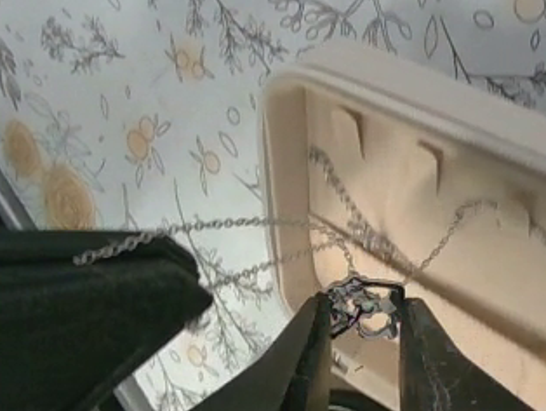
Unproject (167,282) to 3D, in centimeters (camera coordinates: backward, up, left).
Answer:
(-11.9, -1.3, 1.8)

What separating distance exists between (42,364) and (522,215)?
4.05 inches

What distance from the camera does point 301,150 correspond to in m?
0.19

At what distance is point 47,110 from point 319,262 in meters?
0.17

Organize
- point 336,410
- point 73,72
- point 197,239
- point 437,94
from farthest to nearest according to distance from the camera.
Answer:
point 73,72
point 197,239
point 336,410
point 437,94

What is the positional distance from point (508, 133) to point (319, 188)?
0.07m

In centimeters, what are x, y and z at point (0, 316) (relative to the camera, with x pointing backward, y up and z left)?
(-10.9, -1.7, 4.1)

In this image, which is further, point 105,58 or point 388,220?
point 105,58

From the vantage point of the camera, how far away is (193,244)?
287 mm

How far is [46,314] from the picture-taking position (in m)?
0.11

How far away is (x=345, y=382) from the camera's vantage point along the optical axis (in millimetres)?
236

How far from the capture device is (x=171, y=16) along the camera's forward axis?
0.26m

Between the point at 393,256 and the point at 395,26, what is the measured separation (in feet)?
0.23

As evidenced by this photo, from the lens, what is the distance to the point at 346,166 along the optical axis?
0.18 meters

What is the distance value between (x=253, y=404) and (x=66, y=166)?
0.867 feet

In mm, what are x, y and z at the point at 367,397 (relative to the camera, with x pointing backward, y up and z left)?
(-230, -66, -32)

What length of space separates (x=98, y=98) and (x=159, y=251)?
19.6cm

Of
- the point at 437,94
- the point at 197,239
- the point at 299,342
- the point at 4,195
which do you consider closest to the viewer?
the point at 299,342

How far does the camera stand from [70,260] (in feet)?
0.39

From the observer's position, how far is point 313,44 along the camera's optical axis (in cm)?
22.5

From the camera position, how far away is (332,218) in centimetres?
20.3

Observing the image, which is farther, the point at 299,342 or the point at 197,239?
the point at 197,239
